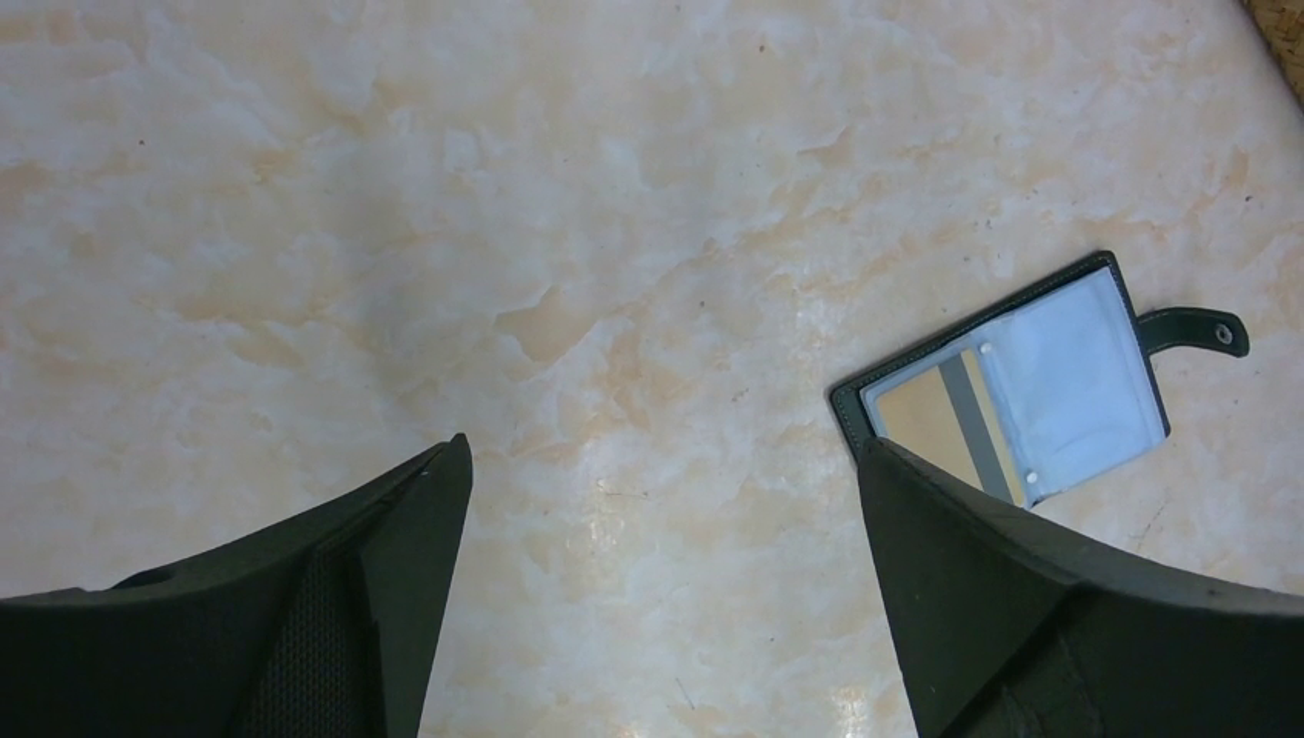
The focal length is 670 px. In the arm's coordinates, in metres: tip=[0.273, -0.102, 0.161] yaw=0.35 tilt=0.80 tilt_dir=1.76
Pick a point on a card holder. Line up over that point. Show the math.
Card holder: at (1020, 400)
Going straight down, the gripper lands at: (609, 386)
Error right in the image ≈ 0.198 m
Error up in the image ≈ -0.008 m
Image right, in the arm's axes = (cos(yaw), sin(yaw)) = (cos(0.35), sin(0.35)) = (0.939, 0.343)
Image up, in the arm's axes = (-sin(yaw), cos(yaw)) = (-0.343, 0.939)
Move = error right × image right + error up × image up = 0.198 × (0.939, 0.343) + (-0.008) × (-0.343, 0.939) = (0.189, 0.060) m
Target = tip + move = (0.273, -0.102) + (0.189, 0.060) = (0.462, -0.042) m
Distance to move = √(0.189² + 0.060²) = 0.198 m
Lined up already (within 0.02 m)? 0.198 ≥ 0.02, so no
